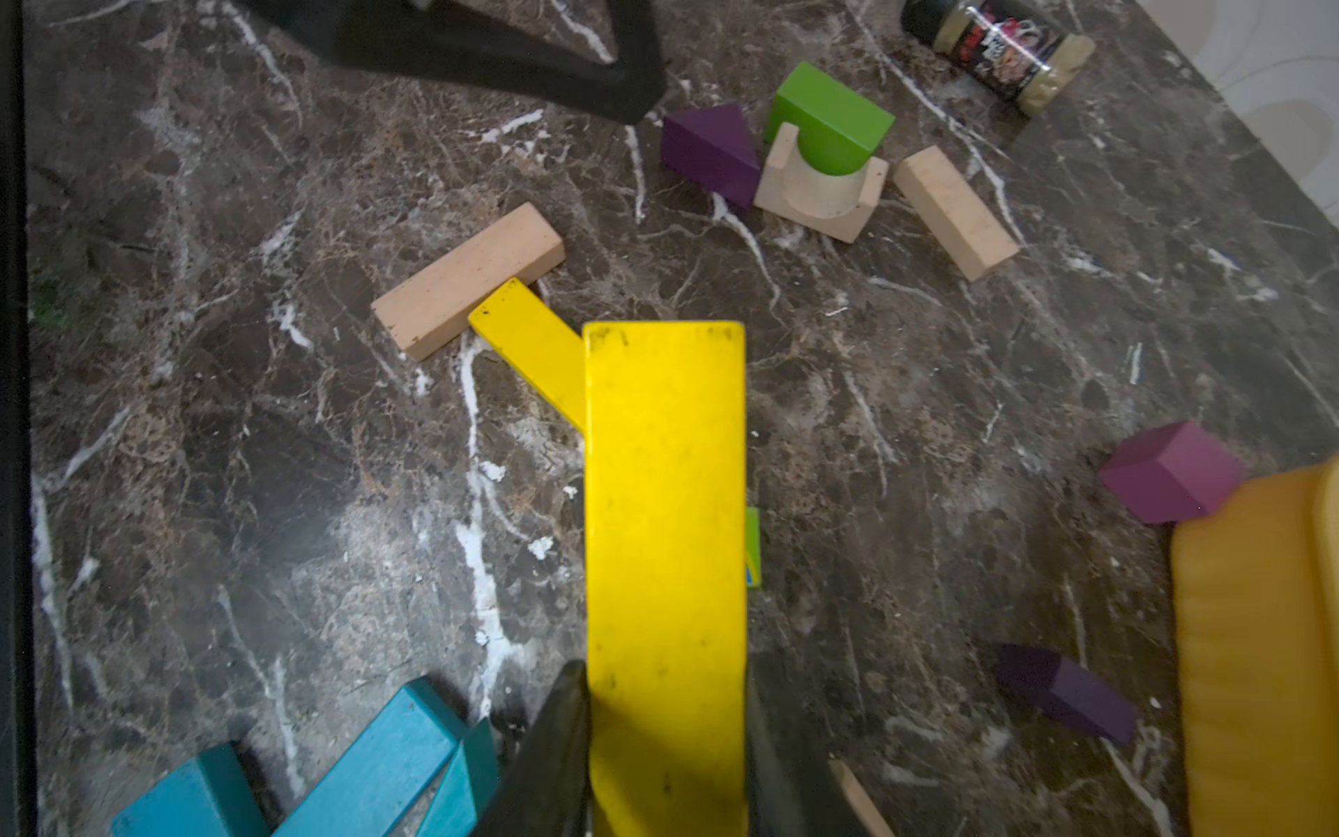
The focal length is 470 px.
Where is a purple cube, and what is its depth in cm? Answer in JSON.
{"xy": [1174, 475], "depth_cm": 20.4}
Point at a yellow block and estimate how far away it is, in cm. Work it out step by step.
Position in the image: (667, 643)
Edges: (586, 580), (744, 579)
Size in the image = √((744 − 586)² + (580 − 579)²) = 158 px
Real size ≈ 2.8 cm
Depth = focal length × real size ÷ size in the image = 470 × 2.8 ÷ 158 = 8.3 cm
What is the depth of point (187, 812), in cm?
15.7
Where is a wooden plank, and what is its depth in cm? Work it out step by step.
Position in the image: (425, 309)
Edges: (392, 335), (549, 224)
Size in the image = √((549 − 392)² + (335 − 224)²) = 192 px
Real size ≈ 8.8 cm
Depth = focal length × real size ÷ size in the image = 470 × 8.8 ÷ 192 = 21.5 cm
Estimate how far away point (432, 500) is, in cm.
20.6
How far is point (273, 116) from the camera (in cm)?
25.9
